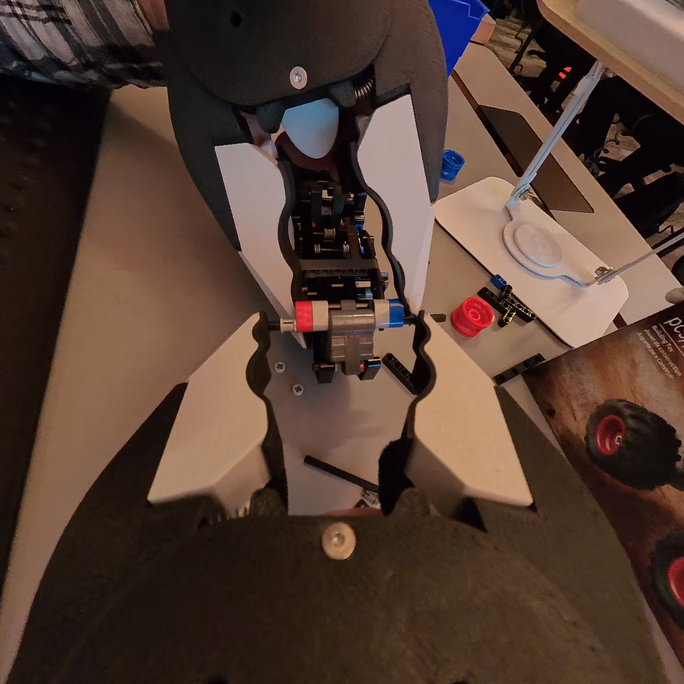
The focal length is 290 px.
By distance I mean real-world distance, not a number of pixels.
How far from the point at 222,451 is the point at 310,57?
0.126m

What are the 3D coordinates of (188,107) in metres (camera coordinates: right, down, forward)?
(-0.056, -0.086, 0.105)

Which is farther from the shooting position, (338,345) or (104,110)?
(104,110)

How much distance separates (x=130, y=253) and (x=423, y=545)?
0.262 meters

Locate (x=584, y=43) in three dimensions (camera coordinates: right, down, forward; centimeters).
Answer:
(18.3, -22.5, 21.7)

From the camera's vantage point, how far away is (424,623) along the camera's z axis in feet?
0.134

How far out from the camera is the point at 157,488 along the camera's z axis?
0.060 m

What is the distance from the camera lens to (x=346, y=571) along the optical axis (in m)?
0.046

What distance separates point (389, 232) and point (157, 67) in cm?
20.5

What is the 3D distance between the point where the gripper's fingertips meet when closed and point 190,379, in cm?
8.3

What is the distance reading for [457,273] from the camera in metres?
0.295

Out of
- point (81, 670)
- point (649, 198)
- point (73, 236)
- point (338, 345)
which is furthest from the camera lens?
point (649, 198)

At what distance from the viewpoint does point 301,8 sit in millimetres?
90

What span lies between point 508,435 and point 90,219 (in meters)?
0.303

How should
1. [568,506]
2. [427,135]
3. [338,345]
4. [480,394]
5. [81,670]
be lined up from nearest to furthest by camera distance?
[81,670] → [568,506] → [480,394] → [427,135] → [338,345]

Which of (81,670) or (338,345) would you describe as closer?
(81,670)

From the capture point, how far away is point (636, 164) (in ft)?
5.154

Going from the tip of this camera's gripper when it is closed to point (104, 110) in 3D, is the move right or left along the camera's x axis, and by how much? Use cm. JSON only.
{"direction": "left", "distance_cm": 22.4}

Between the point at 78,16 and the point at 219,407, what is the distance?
0.844 ft

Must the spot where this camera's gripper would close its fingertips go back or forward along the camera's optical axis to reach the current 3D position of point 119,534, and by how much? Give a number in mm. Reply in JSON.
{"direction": "back", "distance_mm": 99}

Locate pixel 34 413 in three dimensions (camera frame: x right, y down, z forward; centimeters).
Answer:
(-16.7, 3.9, 15.6)

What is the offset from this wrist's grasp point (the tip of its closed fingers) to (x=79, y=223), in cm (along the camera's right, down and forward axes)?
(-19.6, -7.3, 6.1)

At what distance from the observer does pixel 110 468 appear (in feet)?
0.211

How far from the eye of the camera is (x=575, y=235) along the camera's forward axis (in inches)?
15.06

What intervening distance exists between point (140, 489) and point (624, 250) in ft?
1.864

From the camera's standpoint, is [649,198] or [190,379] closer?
[190,379]

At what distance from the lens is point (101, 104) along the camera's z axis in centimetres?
26.7
